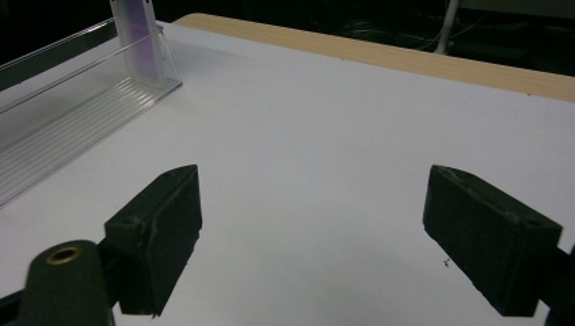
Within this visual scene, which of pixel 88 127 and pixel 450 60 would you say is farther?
pixel 450 60

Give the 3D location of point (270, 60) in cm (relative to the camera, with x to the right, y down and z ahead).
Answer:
(-2.2, -13.7, 39.8)

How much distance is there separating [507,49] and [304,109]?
1689mm

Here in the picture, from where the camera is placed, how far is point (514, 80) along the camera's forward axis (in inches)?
13.48

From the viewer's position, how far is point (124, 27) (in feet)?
1.131

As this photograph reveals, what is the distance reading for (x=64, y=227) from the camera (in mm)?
242

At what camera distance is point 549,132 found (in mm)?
254

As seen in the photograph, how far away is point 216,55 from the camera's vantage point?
42.8cm

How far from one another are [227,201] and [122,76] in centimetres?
29.1

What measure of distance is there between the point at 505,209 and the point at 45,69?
0.427 meters

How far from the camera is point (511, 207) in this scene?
0.224 feet

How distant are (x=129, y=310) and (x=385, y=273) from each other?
0.162m

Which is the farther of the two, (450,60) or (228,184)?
(450,60)

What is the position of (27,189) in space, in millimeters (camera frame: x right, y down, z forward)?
(-246, 26, 277)

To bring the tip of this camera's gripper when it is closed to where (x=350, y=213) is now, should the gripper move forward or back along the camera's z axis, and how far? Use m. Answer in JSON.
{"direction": "forward", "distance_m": 0.110}

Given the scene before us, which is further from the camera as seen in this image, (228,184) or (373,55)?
(373,55)

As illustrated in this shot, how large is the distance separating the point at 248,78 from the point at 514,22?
190.2cm

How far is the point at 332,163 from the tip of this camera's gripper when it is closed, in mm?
149

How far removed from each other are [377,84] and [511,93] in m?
0.131

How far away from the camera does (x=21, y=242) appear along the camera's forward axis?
0.236 metres

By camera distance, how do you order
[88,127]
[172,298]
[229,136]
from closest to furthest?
1. [172,298]
2. [229,136]
3. [88,127]

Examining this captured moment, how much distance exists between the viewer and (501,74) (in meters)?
0.355

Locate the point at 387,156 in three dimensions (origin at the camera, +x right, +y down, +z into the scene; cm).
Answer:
(8.7, -0.5, 25.7)

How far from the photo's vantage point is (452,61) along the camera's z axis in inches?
15.16

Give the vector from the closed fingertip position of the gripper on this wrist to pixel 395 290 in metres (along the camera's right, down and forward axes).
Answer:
(0.058, 0.072, 0.069)

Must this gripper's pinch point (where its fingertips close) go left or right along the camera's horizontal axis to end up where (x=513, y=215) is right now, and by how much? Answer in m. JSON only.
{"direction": "right", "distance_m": 0.041}

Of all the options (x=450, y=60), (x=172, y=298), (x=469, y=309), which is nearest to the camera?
(x=469, y=309)
